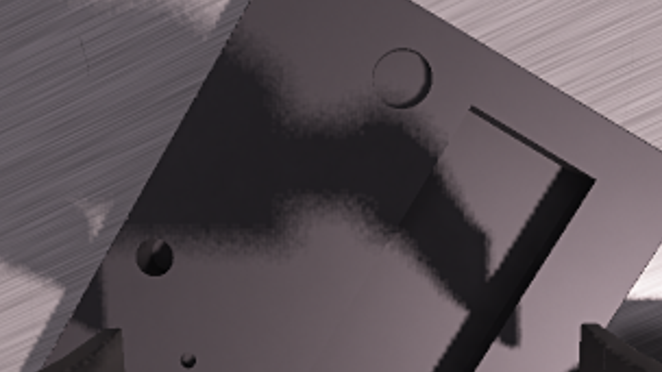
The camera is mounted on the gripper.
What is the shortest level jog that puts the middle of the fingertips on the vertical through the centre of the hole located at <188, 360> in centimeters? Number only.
5
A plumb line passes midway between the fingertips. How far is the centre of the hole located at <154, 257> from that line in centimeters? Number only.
6
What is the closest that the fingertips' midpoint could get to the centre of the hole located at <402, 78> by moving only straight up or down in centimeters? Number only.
7
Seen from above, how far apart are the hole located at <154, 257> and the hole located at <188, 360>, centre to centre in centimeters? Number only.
3
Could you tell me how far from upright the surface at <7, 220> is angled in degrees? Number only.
90
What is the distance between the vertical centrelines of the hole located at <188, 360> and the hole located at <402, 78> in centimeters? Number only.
10
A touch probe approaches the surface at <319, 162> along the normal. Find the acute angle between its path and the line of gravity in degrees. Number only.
0
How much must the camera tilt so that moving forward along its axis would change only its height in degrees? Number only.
6
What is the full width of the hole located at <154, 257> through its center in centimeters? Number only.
1
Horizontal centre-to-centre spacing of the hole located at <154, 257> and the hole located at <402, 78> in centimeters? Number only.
9
